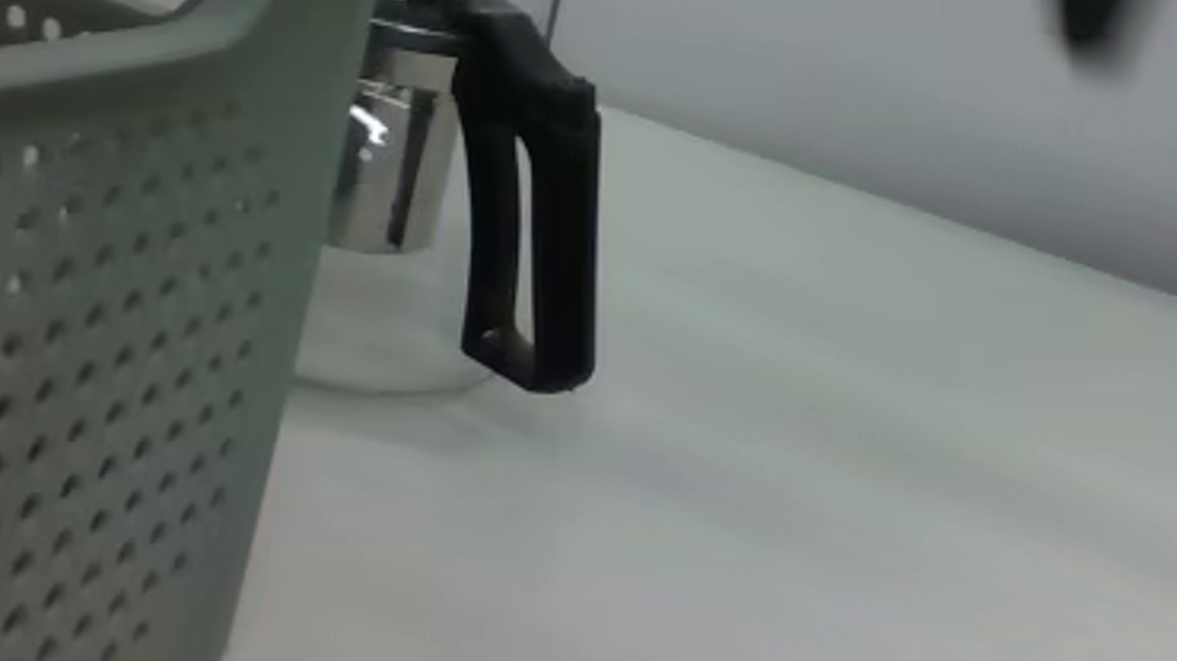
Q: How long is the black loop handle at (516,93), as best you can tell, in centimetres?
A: 10.8 cm
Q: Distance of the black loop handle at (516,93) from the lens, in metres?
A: 0.543 m
